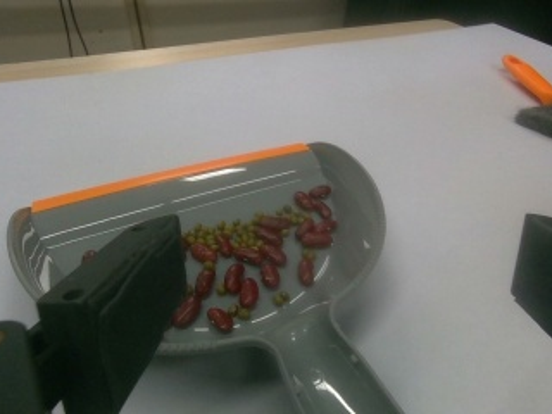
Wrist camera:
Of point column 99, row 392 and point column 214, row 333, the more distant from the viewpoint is point column 214, row 333.
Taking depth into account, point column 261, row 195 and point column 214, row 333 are 87 millimeters apart.
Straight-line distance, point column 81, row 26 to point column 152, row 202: 1261 millimeters.
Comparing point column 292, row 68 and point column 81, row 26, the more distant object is point column 81, row 26.
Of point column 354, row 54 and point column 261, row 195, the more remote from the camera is point column 354, row 54.
